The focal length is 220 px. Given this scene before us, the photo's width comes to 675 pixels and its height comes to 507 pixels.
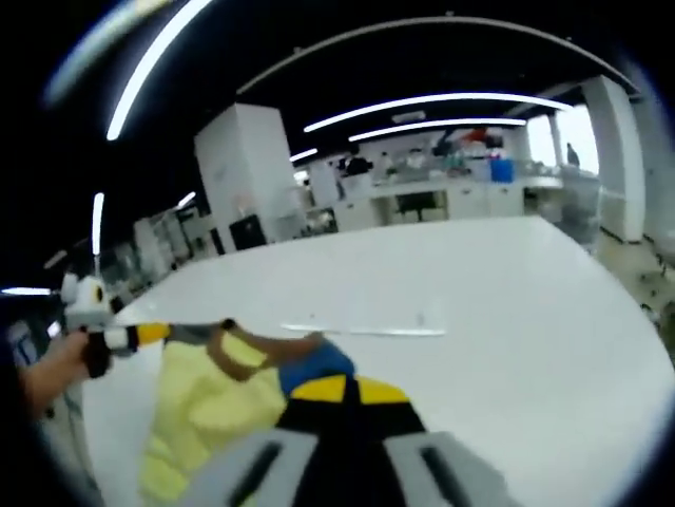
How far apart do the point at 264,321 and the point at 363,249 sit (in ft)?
1.201

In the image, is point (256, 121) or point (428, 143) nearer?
point (256, 121)

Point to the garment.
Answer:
[211, 408]

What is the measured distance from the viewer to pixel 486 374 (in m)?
0.194

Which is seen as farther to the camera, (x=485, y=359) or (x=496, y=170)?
(x=496, y=170)

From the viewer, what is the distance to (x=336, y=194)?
225.7 centimetres

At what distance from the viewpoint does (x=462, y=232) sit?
0.597 meters

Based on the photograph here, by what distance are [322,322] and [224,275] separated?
64.7 cm

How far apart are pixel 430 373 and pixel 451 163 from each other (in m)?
4.899

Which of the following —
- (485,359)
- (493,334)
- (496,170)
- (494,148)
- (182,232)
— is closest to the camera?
(485,359)

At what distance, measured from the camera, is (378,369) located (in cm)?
25.7

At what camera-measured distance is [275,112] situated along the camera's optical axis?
109.58 inches

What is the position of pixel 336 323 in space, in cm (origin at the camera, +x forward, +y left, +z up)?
(36.4, 1.5, -8.4)

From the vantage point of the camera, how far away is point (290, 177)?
3.071 metres

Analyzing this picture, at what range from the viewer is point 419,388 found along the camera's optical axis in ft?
0.697

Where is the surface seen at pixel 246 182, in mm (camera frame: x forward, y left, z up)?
(2442, 1266, 1154)

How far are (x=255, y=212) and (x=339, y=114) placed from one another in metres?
3.035

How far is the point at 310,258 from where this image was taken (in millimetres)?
711
